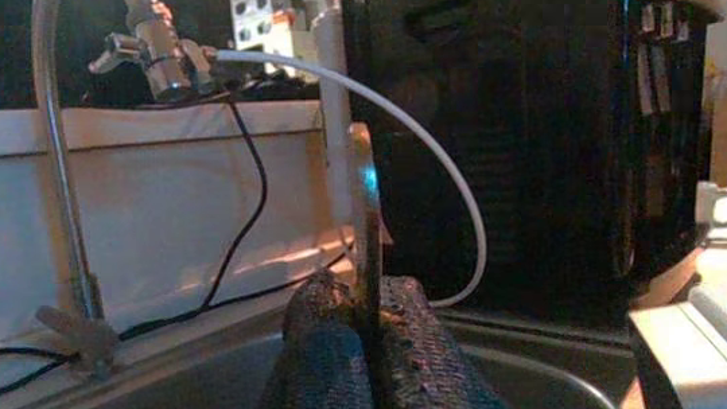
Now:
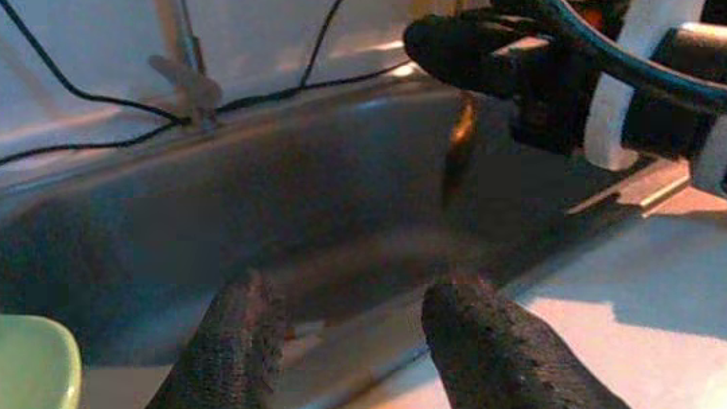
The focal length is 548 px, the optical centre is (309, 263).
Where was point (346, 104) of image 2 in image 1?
[254, 337]
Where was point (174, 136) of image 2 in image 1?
[60, 382]
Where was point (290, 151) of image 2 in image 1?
[193, 393]
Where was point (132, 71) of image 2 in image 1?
[16, 309]
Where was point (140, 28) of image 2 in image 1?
[30, 264]
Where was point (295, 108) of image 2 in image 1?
[199, 341]
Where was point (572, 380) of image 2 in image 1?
on the gripper
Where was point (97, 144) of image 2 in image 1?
out of view
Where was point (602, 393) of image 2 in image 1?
on the gripper
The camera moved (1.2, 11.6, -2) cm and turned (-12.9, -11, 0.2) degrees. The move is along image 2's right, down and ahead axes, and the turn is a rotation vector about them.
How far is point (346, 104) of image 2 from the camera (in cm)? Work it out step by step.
Match in image 1: (254, 337)
Lens distortion: small
With the camera's turn undone = (254, 337) rotated by (12.9, 11, -0.2) degrees = (360, 213)
Shift in y = 213 - 104 = 109 px
Pixels from centre = 213 - 263 = -50 px
Depth = (focal length * move down - pixels from centre * move ahead) / shift = (548 * 11.6 - (-50) * (-2)) / 109 = (6356.8 - 100) / 109 = 6256.8 / 109 = 57.4 cm
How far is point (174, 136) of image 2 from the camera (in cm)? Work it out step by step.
Match in image 1: (60, 382)
Lens distortion: small
With the camera's turn undone = (60, 382) rotated by (12.9, 11, -0.2) degrees = (182, 254)
Shift in y = 254 - 136 = 118 px
Pixels from centre = 254 - 263 = -9 px
Depth = (focal length * move down - pixels from centre * move ahead) / shift = (548 * 11.6 - (-9) * (-2)) / 118 = (6356.8 - 18) / 118 = 6338.8 / 118 = 53.7 cm
